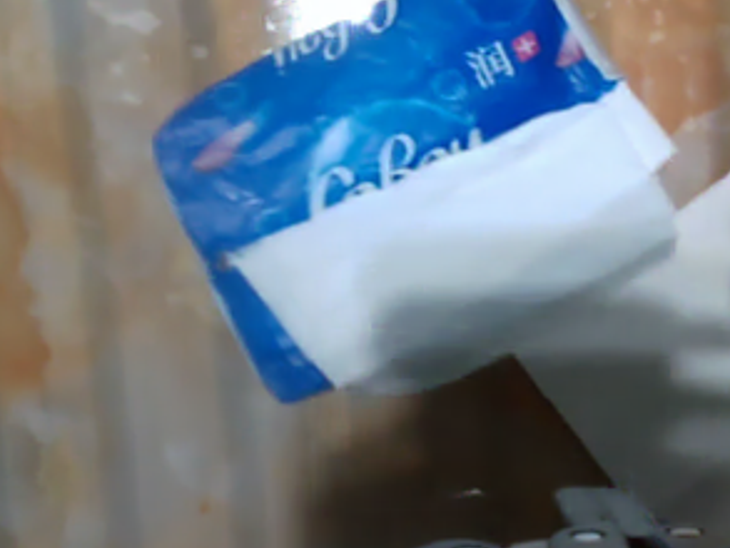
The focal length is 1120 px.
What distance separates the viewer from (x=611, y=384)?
1.321ft

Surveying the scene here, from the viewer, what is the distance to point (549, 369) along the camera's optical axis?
15.83 inches

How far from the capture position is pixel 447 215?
0.353 m

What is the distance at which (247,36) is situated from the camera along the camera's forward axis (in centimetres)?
39.2

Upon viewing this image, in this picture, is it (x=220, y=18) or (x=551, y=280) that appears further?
(x=220, y=18)

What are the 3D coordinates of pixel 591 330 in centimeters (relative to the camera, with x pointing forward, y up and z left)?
(40.0, -2.0, -8.1)

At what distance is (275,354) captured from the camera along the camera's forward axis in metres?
0.358

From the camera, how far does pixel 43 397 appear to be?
1.342ft

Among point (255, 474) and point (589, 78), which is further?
point (255, 474)

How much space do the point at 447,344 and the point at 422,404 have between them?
0.048 meters

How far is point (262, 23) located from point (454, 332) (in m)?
0.127

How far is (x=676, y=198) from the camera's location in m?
0.395

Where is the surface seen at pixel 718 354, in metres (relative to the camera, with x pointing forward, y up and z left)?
(0.400, -0.029, -0.127)

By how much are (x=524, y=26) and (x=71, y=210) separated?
6.70 inches

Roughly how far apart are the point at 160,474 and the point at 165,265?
7.6cm

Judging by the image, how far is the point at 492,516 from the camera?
0.410 m

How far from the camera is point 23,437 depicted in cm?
41.1

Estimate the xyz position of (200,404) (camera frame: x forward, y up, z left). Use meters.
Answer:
(0.408, -0.047, 0.059)

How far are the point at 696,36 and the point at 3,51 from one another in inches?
9.47

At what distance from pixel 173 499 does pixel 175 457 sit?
0.051 feet

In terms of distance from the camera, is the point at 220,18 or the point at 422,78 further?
the point at 220,18
